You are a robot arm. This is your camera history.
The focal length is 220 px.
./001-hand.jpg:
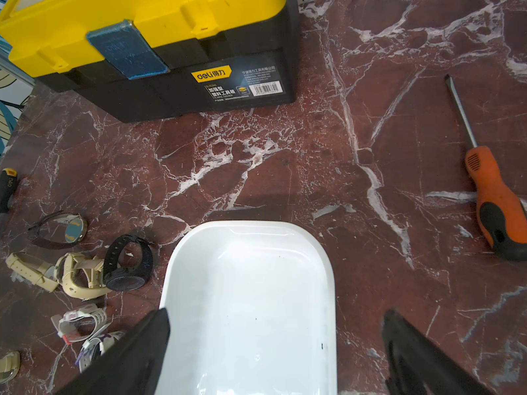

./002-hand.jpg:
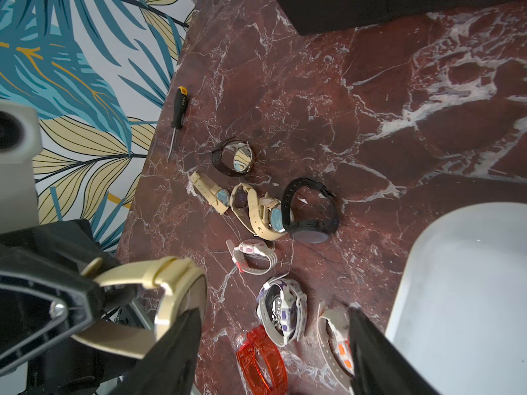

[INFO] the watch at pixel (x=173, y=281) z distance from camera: 9.3 centimeters
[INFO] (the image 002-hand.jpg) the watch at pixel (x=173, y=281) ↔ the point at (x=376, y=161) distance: 22.6 centimeters
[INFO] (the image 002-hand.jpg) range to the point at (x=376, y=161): 23.7 centimeters
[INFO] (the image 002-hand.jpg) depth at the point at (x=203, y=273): 10.6 centimeters
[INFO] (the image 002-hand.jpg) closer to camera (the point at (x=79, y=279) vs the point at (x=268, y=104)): The point at (x=79, y=279)
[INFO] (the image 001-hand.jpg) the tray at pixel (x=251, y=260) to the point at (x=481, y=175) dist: 24.7 centimeters
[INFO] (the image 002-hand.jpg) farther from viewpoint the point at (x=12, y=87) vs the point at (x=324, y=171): The point at (x=12, y=87)
